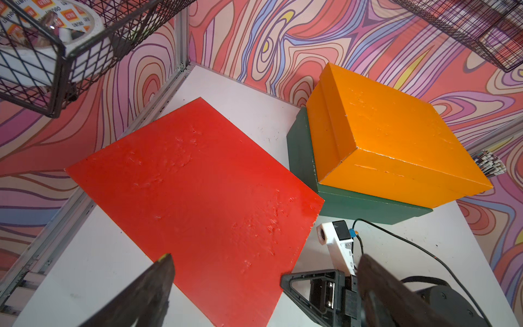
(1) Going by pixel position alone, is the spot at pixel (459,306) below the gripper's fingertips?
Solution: yes
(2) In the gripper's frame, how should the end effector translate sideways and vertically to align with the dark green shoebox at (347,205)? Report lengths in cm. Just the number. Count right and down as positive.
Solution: +20.1, +19.4
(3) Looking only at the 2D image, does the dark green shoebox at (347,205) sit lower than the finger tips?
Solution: no
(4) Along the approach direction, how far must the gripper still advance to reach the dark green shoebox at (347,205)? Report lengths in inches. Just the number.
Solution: 11.0
